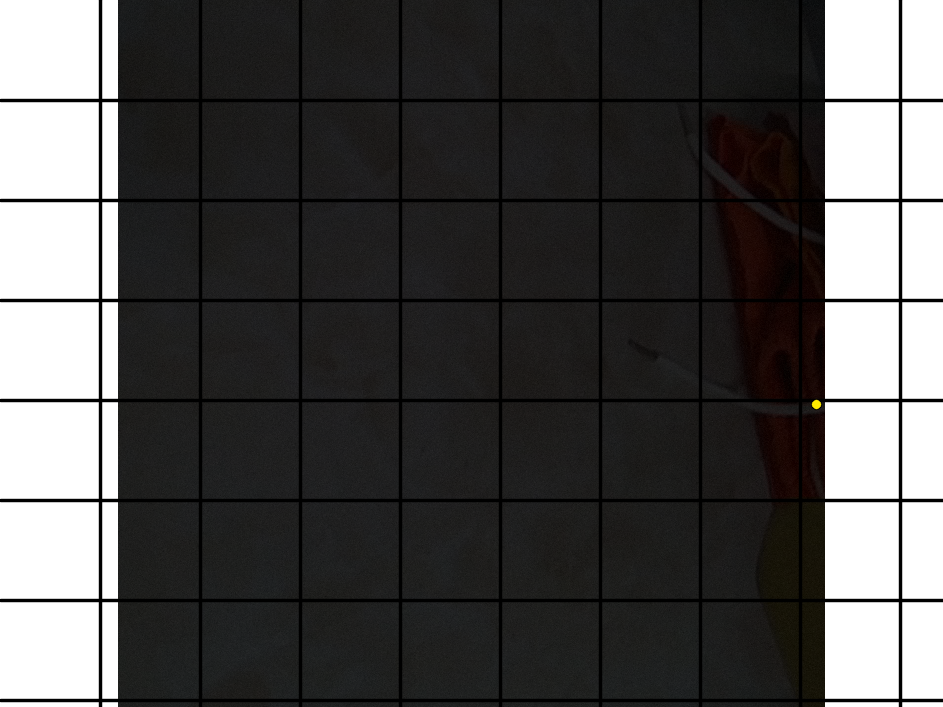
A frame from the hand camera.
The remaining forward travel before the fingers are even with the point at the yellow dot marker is 0.255 meters.
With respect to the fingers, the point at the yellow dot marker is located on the right.
